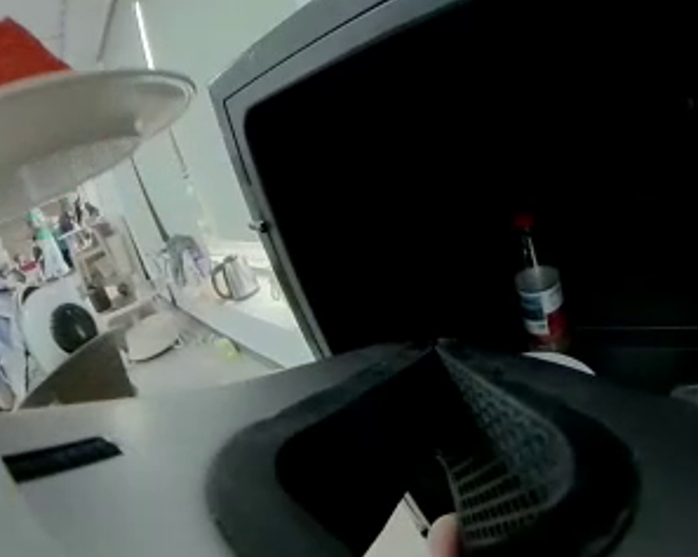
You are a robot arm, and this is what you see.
How far off is the bottle at column 541, row 287 from whoever took this picture? A rough figure will do.
0.4 m.

How far off is the spot at column 163, row 219 from whoever took this picture? A rough figure will do.
2.6 m.

How far off is the spot at column 193, row 294 from whoever took this picture? A rough figure will do.
2.4 m.

How far off is the spot at column 562, row 372 from whoever took this picture? A rough figure will do.
0.1 m.

How far off is the spot at column 487, row 407 from whoever took this picture? A rough figure will do.
0.1 m.

How far off is the spot at column 189, row 243 from whoever took this picture? A rough figure will do.
2.3 m.

From the camera, how far is the spot at column 165, row 351? A rough figure will do.
2.5 m.

Q: distance between the spot at column 193, row 294 and the bottle at column 541, row 287? A rough figure will do.
2.3 m.

